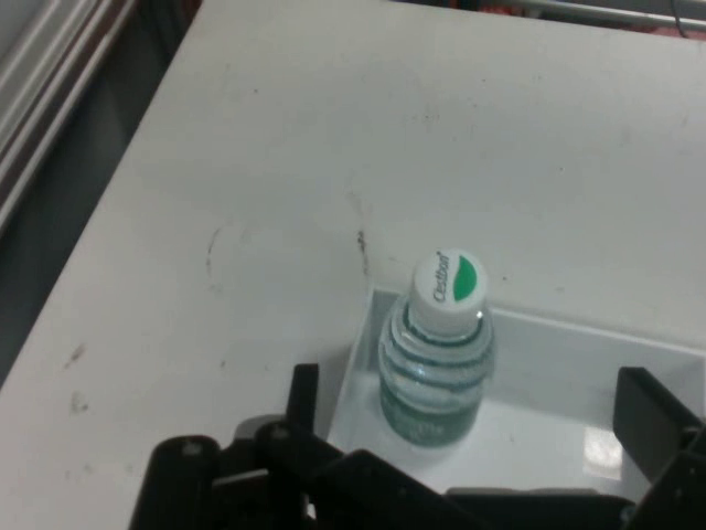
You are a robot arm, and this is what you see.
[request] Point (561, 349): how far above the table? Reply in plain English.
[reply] It's 1.8 in up.
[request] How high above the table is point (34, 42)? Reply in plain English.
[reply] It's 1.9 in up.
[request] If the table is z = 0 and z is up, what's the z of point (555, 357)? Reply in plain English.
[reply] Its height is 1.3 in.
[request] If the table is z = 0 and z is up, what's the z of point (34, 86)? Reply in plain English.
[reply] It's 1.7 in up.
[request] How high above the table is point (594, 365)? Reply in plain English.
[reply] Its height is 1.3 in.
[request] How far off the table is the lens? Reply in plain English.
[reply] It's 17.1 in up.
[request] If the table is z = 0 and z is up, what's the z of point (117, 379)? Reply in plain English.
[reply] Its height is 0.0 in.
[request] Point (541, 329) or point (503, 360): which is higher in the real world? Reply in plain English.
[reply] Point (541, 329) is higher.
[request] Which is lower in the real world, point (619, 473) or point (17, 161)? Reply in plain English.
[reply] Point (619, 473) is lower.
